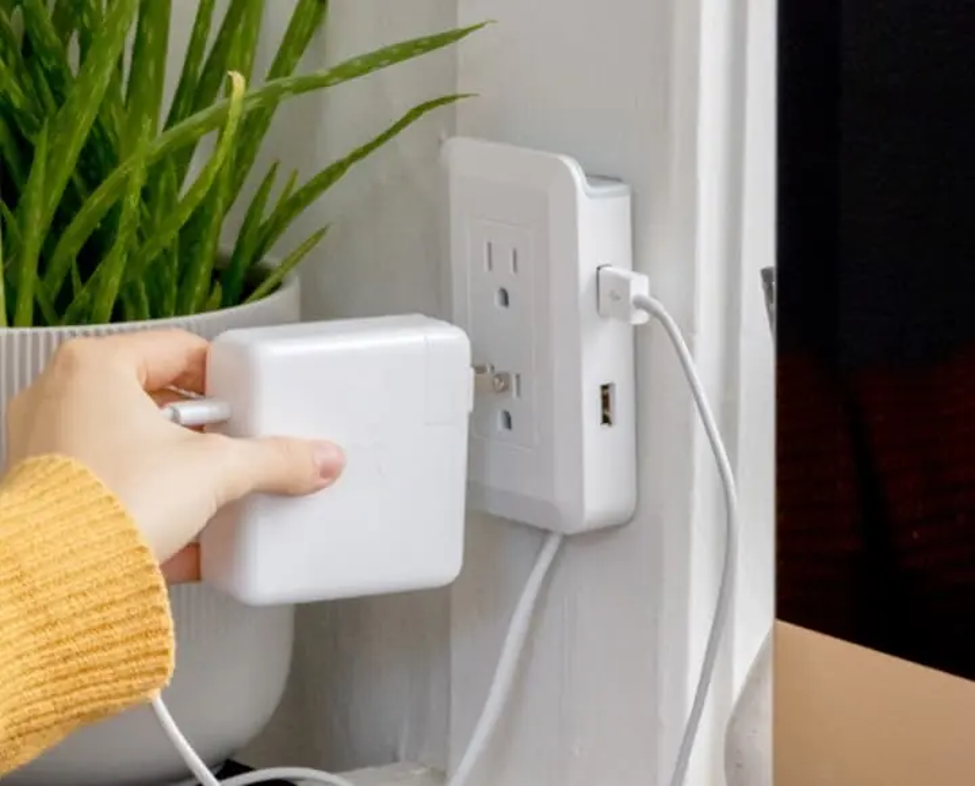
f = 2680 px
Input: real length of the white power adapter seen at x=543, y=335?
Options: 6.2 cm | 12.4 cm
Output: 12.4 cm
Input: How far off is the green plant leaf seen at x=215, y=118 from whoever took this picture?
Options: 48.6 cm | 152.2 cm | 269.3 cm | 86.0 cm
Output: 86.0 cm
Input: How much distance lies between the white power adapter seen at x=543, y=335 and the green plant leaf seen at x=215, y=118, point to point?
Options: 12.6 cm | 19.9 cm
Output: 12.6 cm
